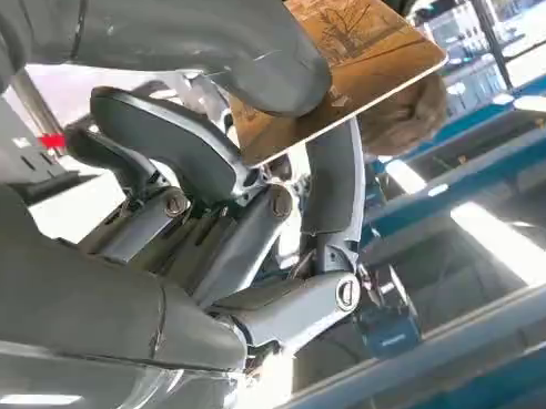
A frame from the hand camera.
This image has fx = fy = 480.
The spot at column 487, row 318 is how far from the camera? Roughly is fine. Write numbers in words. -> Eight feet.
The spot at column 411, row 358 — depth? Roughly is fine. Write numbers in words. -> Eight feet.
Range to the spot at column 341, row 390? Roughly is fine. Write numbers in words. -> Eight feet.
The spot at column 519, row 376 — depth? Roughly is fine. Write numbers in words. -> Seven feet.
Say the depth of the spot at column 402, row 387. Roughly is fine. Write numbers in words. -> Eight feet.
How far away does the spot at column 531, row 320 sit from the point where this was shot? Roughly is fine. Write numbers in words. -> Eight feet.
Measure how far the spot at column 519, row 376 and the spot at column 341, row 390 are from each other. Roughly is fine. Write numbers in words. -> Three feet.
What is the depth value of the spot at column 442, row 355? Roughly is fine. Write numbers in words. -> Eight feet.
